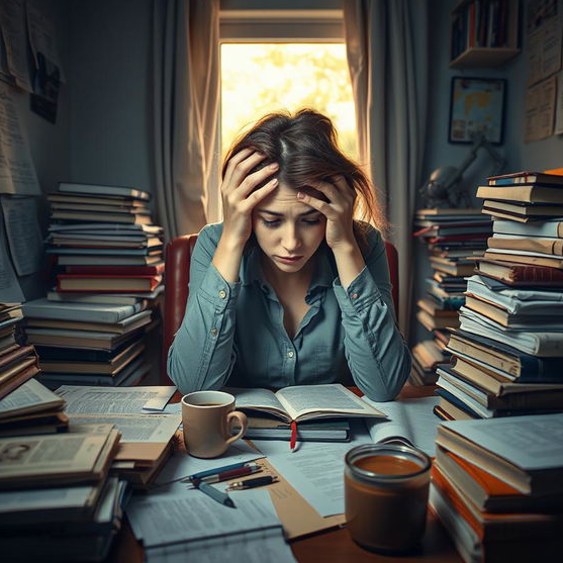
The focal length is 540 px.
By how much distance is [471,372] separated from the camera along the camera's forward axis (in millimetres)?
889

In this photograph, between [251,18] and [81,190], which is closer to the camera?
[81,190]

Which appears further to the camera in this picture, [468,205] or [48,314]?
[468,205]

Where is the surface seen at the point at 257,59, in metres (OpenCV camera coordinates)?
(-0.11, -1.02, 2.46)

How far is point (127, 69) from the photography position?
235 centimetres

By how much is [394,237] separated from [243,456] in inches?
64.5

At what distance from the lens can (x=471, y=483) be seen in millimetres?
621

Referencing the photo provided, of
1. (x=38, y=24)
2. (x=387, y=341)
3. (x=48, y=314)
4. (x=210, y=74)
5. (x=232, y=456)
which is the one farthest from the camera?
(x=210, y=74)

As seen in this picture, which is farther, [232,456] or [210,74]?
[210,74]

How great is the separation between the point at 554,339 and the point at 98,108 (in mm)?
2150

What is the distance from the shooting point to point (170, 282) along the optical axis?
1.64 metres

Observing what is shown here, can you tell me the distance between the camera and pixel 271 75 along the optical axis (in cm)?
244

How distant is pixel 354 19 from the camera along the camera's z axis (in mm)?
2268

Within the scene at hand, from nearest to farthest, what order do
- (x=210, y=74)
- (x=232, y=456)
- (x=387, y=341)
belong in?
(x=232, y=456), (x=387, y=341), (x=210, y=74)

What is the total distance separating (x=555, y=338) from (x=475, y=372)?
139 millimetres

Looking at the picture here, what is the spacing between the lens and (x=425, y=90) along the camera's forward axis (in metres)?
2.28

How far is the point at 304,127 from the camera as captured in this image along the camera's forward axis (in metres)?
1.26

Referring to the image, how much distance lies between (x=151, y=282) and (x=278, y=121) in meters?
0.78

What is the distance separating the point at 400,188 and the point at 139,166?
115 centimetres

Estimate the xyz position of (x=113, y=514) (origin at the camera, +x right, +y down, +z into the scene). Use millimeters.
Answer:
(-184, 257, 599)

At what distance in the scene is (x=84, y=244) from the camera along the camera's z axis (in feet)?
5.76

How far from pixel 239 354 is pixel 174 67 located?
147 cm

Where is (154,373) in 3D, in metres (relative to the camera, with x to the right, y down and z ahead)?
(-0.56, 0.40, 2.37)
